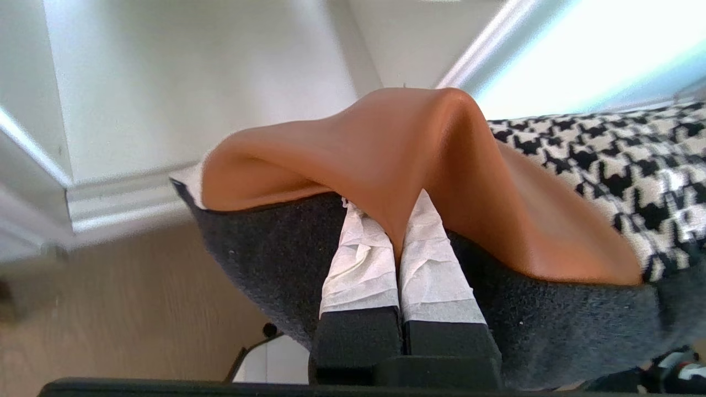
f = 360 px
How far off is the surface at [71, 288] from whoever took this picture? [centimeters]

About 70.3 cm from the camera.

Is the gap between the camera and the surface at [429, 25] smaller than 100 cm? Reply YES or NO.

YES

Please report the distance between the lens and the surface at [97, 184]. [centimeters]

Maybe 70.5 cm.

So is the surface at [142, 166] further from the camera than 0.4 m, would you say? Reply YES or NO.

YES

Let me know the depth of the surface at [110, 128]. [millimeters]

The camera is 752 mm from the surface at [110, 128].

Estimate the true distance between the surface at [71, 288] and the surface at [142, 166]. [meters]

Just about 0.272 m.

